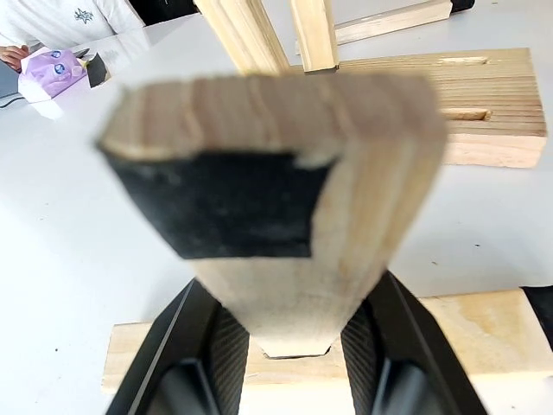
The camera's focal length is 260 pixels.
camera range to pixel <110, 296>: 18.3 cm
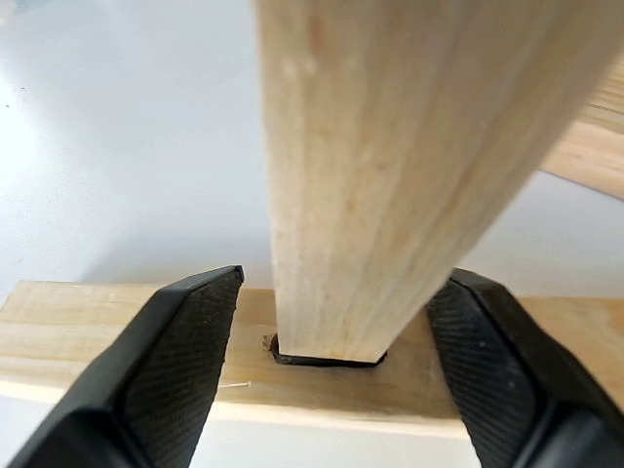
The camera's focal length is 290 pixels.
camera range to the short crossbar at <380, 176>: 3.5 cm
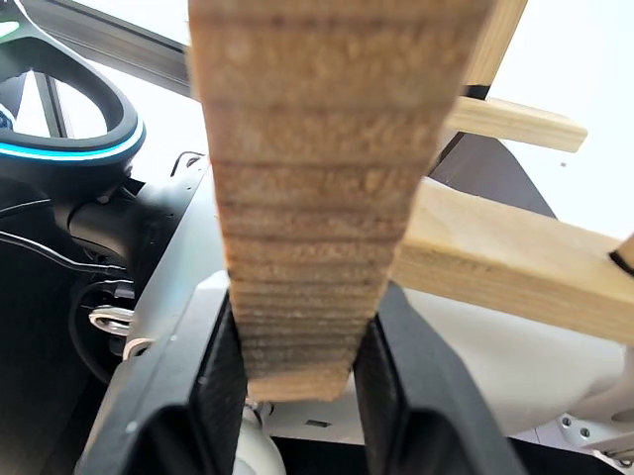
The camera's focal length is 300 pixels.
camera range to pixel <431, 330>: 6.6 cm
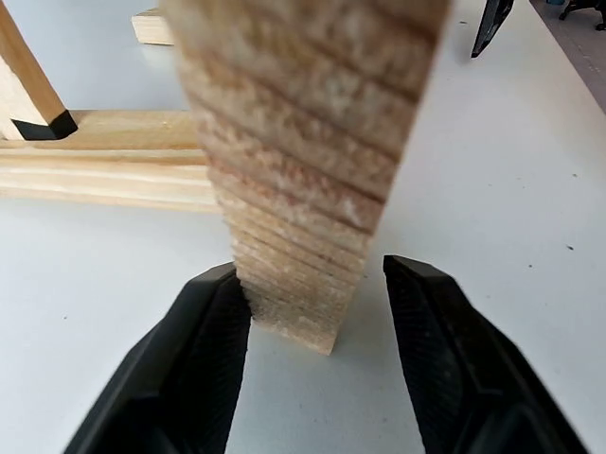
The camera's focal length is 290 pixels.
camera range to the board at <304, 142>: 4.6 cm
